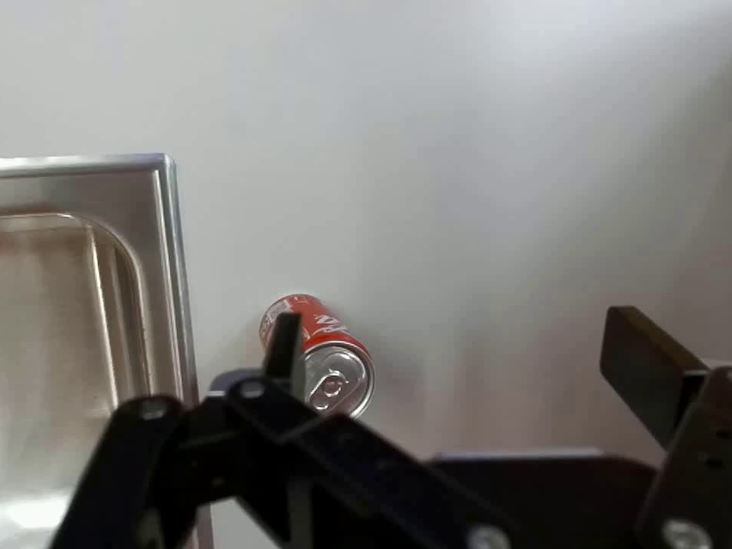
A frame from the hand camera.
If I'm looking through this camera, how far away is the point at (x=307, y=302)?
Approx. 15.7 inches.

closer to camera: the point at (x=542, y=393) or the can @ (x=340, y=369)?
The can @ (x=340, y=369).

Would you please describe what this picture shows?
A red soda can lies on its side on a pale surface beside a metal basin, with a black gripper in the foreground.

Compute the depth of the point at (x=242, y=227) in camera coordinates.
Approx. 15.4 inches.

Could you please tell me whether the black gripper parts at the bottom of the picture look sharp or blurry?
The black gripper parts look somewhat blurry.

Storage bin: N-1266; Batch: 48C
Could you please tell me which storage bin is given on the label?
N-1266

